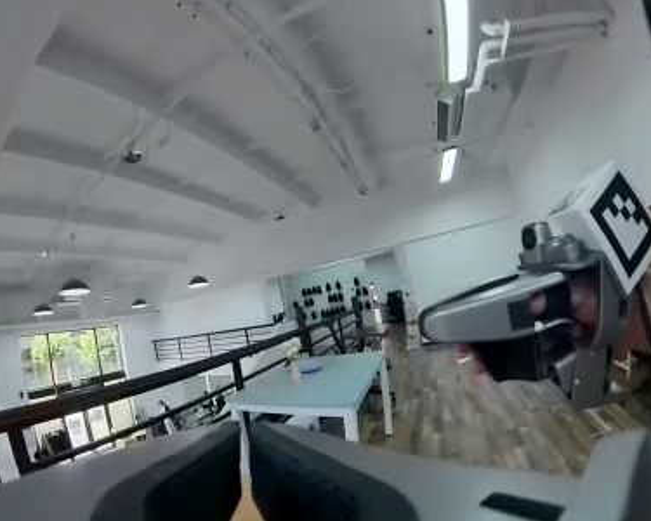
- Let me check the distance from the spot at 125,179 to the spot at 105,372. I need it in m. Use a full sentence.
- The direct distance between the spot at 125,179 and the spot at 105,372 works out to 5.59 metres.
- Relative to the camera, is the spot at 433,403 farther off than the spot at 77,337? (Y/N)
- N
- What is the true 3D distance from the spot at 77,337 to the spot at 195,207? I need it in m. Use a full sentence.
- Measured in 3D, the distance from the spot at 77,337 to the spot at 195,207 is 4.94 metres.
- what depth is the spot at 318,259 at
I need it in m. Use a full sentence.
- The distance from the camera to the spot at 318,259 is 6.27 metres.
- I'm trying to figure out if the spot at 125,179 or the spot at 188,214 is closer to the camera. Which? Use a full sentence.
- When the spot at 125,179 and the spot at 188,214 are compared by distance to the camera, the closer is the spot at 125,179.
